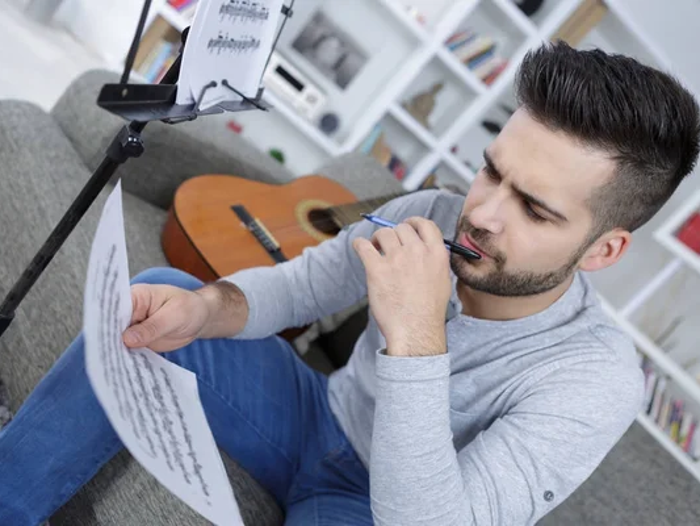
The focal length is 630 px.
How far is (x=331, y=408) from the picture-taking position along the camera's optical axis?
122cm

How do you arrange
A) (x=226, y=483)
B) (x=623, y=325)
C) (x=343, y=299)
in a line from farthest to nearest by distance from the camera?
(x=623, y=325)
(x=343, y=299)
(x=226, y=483)

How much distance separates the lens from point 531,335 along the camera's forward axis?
106 centimetres

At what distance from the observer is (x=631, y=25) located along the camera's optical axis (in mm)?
2846

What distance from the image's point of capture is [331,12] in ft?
10.2

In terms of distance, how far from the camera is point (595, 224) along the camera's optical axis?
101 cm

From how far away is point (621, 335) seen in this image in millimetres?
1067

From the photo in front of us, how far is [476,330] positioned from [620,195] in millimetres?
326

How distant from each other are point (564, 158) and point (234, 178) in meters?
1.09

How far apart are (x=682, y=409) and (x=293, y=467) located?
2.12 metres

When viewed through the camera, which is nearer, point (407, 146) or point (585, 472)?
point (585, 472)

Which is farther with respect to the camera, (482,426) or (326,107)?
(326,107)

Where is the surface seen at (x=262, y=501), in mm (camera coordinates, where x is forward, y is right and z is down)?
(1090, -153, 414)

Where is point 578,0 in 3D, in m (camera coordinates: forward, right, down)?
(2.85, 1.05, -1.21)

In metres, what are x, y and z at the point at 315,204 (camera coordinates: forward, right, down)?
(1.93, -0.10, -0.18)

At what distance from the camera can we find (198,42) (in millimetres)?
662

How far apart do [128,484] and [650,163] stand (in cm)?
94

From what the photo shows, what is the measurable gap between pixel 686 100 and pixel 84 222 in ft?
3.70

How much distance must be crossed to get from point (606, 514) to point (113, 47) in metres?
3.42

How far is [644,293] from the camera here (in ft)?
8.55

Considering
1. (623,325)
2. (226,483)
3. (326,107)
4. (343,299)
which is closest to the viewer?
(226,483)

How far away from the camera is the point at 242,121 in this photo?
132 inches

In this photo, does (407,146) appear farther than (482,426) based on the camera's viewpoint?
Yes
